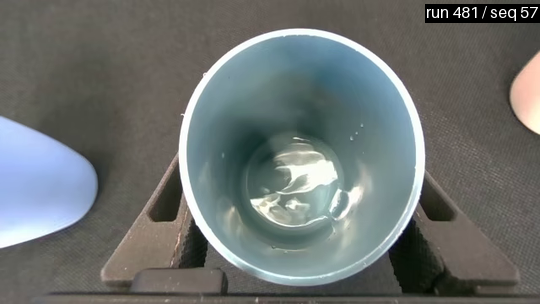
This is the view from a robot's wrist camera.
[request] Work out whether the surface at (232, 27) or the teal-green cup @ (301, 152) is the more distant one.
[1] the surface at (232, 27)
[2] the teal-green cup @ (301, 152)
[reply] [1] the surface at (232, 27)
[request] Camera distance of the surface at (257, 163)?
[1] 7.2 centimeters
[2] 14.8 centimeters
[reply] [2] 14.8 centimeters
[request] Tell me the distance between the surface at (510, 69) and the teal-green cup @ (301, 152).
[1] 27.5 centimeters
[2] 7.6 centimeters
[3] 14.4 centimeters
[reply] [3] 14.4 centimeters
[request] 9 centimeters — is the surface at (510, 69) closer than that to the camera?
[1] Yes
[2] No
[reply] [2] No
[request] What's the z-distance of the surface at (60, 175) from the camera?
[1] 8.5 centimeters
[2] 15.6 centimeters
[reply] [2] 15.6 centimeters
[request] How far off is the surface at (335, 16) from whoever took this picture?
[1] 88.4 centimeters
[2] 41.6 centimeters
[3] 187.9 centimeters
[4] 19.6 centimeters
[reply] [4] 19.6 centimeters
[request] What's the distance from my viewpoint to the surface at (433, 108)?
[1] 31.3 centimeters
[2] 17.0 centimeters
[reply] [2] 17.0 centimeters
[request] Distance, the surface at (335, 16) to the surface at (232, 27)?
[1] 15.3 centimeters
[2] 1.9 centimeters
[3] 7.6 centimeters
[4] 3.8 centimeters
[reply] [3] 7.6 centimeters
